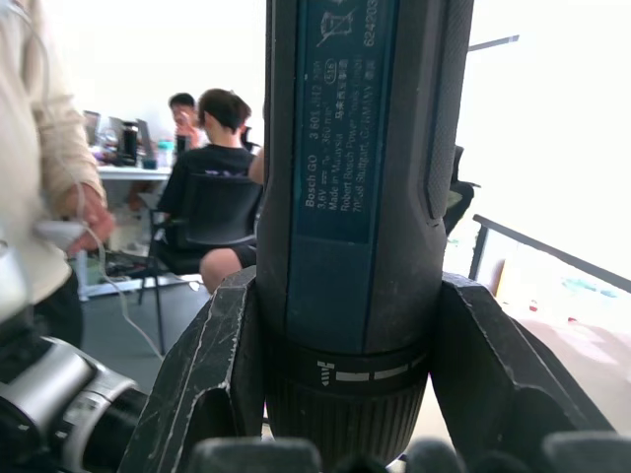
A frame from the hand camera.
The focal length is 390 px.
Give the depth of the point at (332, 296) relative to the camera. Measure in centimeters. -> That's 7.0 cm.
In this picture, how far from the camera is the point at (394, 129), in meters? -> Around 0.061 m.
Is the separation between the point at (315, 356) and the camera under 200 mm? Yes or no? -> Yes.
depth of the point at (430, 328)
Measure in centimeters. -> Roughly 7.9 cm from the viewpoint.
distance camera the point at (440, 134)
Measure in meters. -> Roughly 0.065 m.
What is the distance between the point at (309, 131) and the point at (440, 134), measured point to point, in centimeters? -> The distance is about 2.2 cm.
